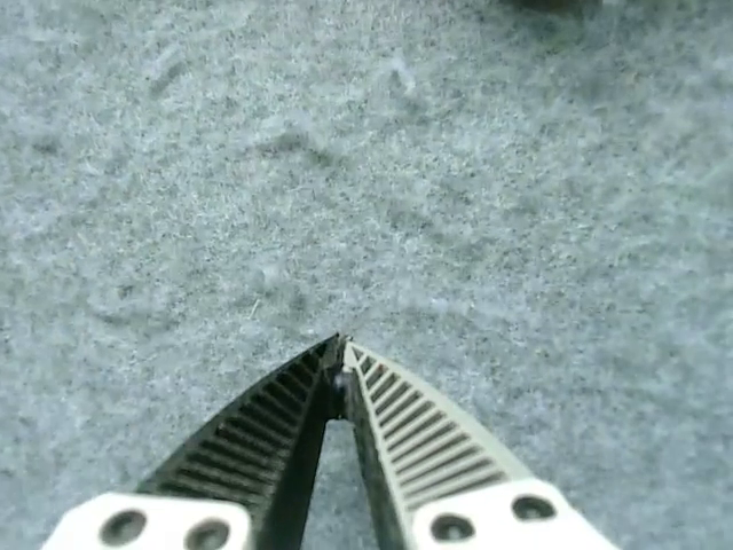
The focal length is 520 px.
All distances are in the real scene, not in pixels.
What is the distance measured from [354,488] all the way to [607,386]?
2.73 inches

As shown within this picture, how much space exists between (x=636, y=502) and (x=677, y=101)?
101 millimetres

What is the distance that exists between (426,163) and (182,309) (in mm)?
80

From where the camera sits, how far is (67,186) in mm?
157

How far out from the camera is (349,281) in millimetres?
141

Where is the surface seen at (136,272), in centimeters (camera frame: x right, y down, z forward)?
(-6.7, -0.1, 15.0)

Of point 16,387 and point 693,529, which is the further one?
point 16,387

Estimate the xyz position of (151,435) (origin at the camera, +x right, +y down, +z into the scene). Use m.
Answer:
(-0.060, 0.045, 0.145)

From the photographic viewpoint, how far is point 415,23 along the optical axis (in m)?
0.145

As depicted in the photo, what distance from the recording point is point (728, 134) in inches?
5.11

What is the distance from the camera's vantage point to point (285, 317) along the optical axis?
14.2 centimetres

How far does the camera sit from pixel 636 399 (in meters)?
0.127

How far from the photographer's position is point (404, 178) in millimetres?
141

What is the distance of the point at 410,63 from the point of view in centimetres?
14.4

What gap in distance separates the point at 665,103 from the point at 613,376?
7.1 centimetres

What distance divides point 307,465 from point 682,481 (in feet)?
0.298

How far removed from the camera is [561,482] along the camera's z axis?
0.128 metres

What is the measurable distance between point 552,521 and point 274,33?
0.141 meters

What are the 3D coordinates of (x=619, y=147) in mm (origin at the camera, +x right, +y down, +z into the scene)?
(65, -33, 133)

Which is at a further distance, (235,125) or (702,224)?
(235,125)
